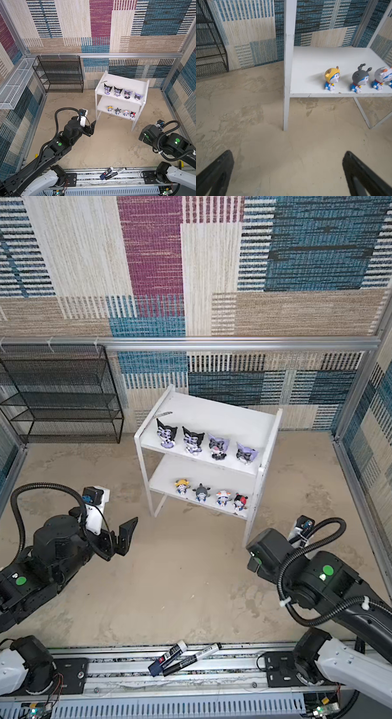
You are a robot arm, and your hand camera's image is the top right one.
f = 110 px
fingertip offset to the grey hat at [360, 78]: 0.138 metres right, then 0.018 metres up, then 0.141 metres forward.
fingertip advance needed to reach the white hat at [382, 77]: 0.151 metres.
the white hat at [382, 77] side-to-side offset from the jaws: 0.189 metres right.
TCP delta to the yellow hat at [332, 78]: 0.083 metres right, then 0.018 metres up, then 0.142 metres forward.
